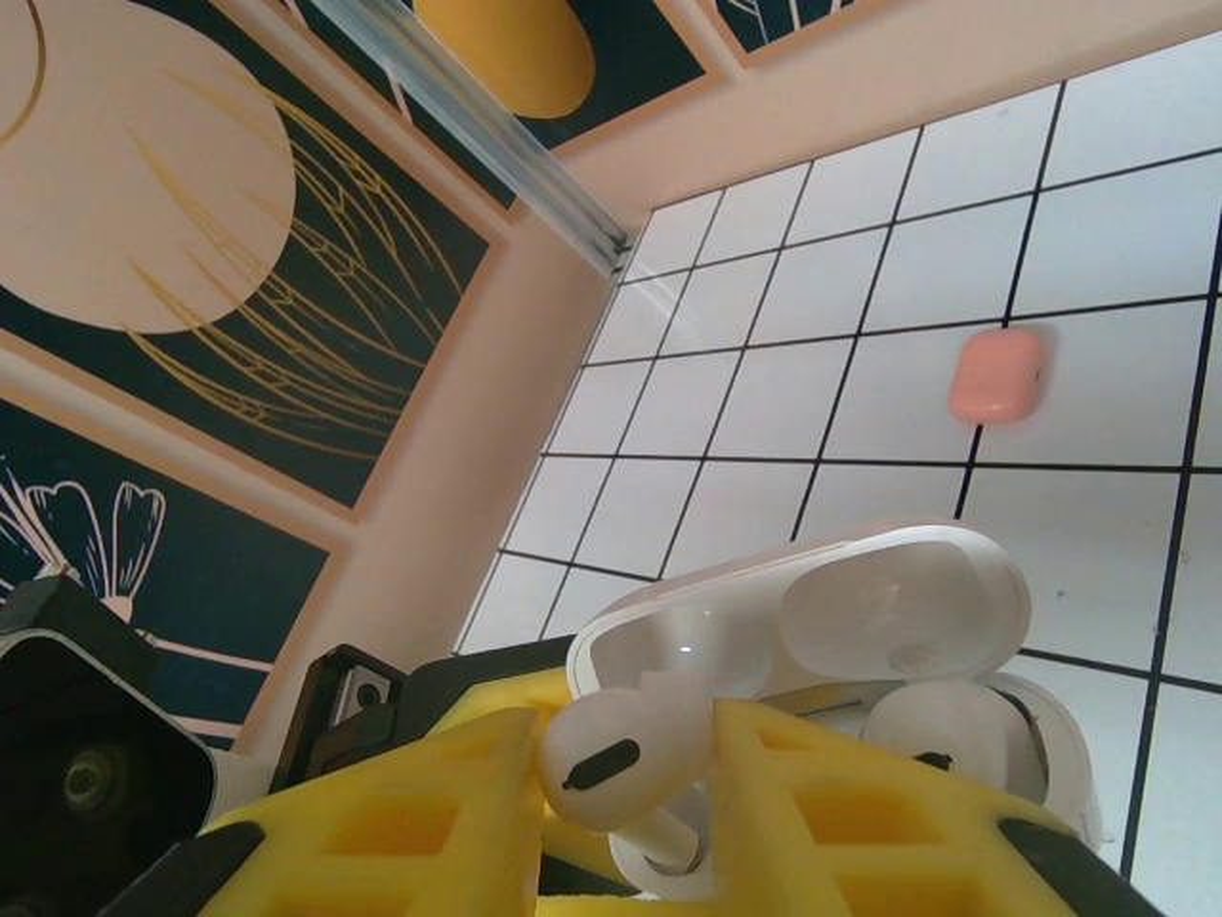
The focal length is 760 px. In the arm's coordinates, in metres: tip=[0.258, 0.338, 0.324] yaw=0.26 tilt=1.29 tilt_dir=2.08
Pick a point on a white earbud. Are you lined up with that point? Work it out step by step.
White earbud: at (613, 749)
Going straight down, the gripper lands at: (627, 744)
Offset right in the image ≈ 0.006 m
Offset up in the image ≈ -0.005 m
Image right, in the arm's axes = (cos(yaw), sin(yaw)) = (cos(0.26), sin(0.26)) = (0.966, 0.257)
Image up, in the arm's axes = (-sin(yaw), cos(yaw)) = (-0.257, 0.966)
Move = offset right × image right + offset up × image up = 0.006 × (0.966, 0.257) + (-0.005) × (-0.257, 0.966) = (0.007, -0.003) m
Goal = tip + move = (0.258, 0.338) + (0.007, -0.003) = (0.265, 0.335) m
Length of the move = √(0.007² + (-0.003)²) = 0.008 m
Lined up (within 0.02 m)? 0.008 < 0.02, so yes
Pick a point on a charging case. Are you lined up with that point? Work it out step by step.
Charging case: at (898, 660)
Going straight down, the gripper lands at: (627, 744)
Offset right in the image ≈ 0.030 m
Offset up in the image ≈ 0.008 m
Image right, in the arm's axes = (cos(yaw), sin(yaw)) = (cos(0.26), sin(0.26)) = (0.966, 0.257)
Image up, in the arm's axes = (-sin(yaw), cos(yaw)) = (-0.257, 0.966)
Move = offset right × image right + offset up × image up = 0.030 × (0.966, 0.257) + 0.008 × (-0.257, 0.966) = (0.027, 0.015) m
Goal = tip + move = (0.258, 0.338) + (0.027, 0.015) = (0.285, 0.353) m
Length of the move = √(0.027² + 0.015²) = 0.031 m
Lined up (within 0.02 m)? 0.031 ≥ 0.02, so no
